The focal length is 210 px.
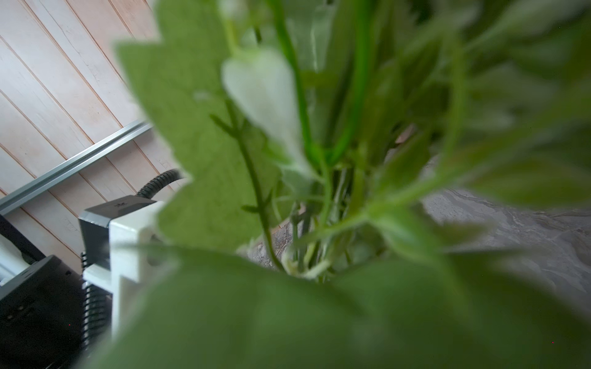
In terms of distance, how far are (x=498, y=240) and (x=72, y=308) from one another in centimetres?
53.1

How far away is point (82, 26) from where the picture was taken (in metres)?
0.451

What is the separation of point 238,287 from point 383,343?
1.27 inches

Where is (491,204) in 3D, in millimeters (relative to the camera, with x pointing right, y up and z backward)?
(391, -40, -382)

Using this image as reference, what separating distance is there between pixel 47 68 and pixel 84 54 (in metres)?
0.076

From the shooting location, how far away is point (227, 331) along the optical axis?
1.63 inches

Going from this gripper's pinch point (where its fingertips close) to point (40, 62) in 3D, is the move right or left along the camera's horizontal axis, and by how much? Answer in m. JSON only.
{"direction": "left", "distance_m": 0.515}

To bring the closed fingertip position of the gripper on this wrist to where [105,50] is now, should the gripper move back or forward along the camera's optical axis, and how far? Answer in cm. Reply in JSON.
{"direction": "forward", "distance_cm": 37.8}

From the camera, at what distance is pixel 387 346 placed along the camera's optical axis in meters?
0.042

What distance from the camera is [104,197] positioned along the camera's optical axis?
0.536 m

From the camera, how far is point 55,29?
438mm

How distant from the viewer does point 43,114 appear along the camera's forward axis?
461 millimetres

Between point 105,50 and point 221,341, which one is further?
point 105,50

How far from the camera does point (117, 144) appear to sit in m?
0.495

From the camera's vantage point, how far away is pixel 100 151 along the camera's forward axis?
1.609 ft

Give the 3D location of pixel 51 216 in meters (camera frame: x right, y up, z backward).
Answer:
(-0.568, -0.083, -0.509)

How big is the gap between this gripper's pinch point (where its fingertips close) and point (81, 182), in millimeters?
650

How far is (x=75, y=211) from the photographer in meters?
0.523

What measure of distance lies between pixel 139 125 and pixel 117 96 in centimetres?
8.3

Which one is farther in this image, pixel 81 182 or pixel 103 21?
pixel 81 182

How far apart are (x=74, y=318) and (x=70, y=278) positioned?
2.6cm

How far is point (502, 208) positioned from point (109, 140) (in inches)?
32.32

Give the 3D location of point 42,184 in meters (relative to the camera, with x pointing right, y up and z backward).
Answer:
(-0.544, -0.006, -0.469)

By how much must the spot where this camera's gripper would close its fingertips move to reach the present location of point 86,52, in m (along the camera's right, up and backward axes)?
(-0.436, 0.322, -0.368)
